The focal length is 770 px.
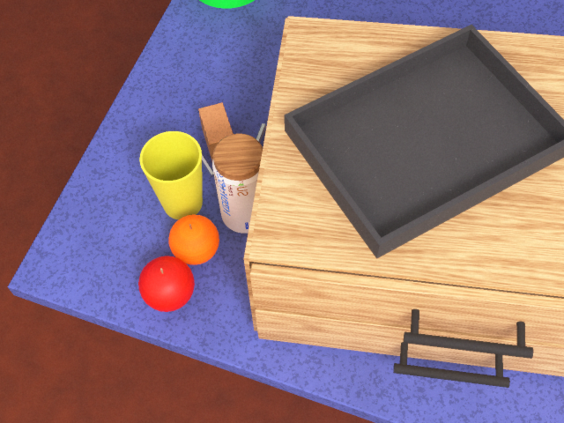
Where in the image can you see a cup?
[173,165]

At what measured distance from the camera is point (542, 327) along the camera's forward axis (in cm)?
77.3

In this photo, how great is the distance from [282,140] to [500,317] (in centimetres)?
28.7

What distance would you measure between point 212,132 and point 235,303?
0.23m

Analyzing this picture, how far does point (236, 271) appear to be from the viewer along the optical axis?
96.4 cm

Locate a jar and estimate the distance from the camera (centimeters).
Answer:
[236,178], 87.5 centimeters

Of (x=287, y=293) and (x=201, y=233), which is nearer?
(x=287, y=293)

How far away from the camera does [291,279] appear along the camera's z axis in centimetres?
75.5

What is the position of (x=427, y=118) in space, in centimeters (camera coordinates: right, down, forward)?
(15.6, -10.0, 83.1)

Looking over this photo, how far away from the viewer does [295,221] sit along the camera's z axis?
2.542 feet

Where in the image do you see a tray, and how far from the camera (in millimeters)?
(427,138), 818 millimeters

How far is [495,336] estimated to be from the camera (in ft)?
2.65

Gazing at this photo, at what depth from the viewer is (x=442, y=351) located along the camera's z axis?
0.87 m

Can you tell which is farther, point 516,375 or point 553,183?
point 516,375

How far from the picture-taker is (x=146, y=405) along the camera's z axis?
1684mm

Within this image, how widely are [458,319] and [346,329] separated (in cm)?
12.7

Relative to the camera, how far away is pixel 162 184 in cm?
90.8

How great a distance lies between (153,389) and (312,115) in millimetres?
1061

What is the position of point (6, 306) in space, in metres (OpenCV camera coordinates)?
(-0.658, 0.226, 1.809)

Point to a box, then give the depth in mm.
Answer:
[214,125], 1021 mm

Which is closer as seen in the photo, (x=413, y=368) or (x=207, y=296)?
(x=413, y=368)
